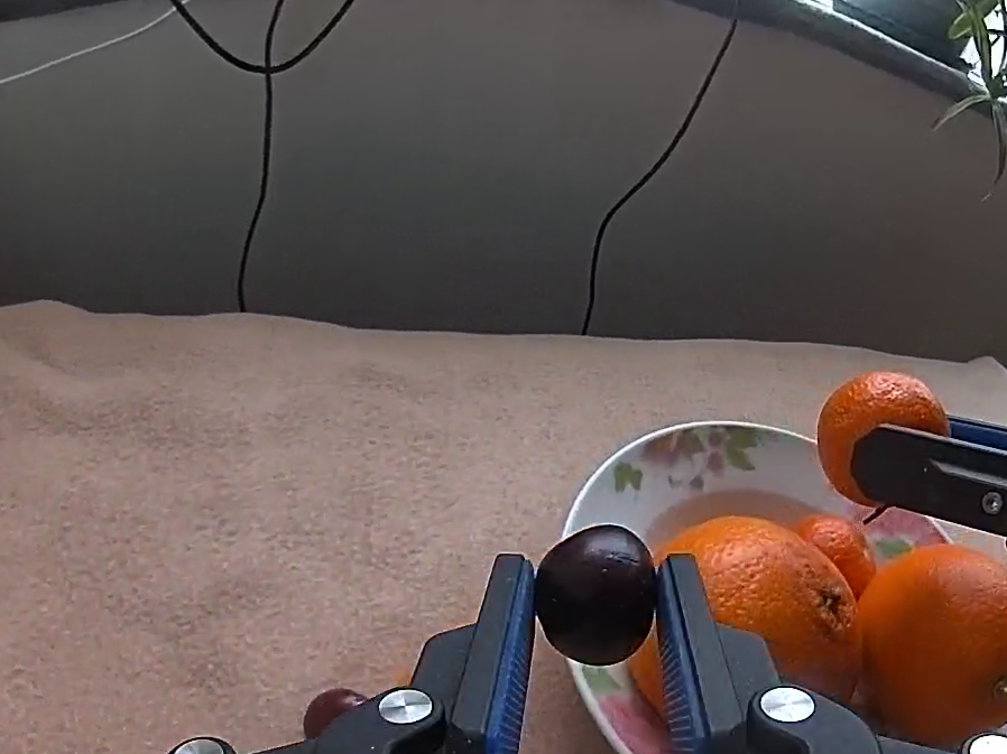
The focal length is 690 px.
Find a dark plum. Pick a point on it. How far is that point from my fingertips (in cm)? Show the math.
Where the fingertips would meet: at (594, 577), depth: about 13.1 cm
Dark plum: at (596, 595), depth: about 11.1 cm
Forward = object depth - fingertip depth = 11.1 - 13.1 = -2.0 cm
Right of the fingertips: about 0.0 cm
Down from the fingertips: about -0.2 cm
Total distance = sqrt(forward^2 + right^2 + down^2) = sqrt((-2.0)^2 + 0.0^2 + (-0.2)^2) = 2.0 cm
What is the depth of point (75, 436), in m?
0.201
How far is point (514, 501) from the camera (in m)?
0.250
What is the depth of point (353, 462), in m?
0.241
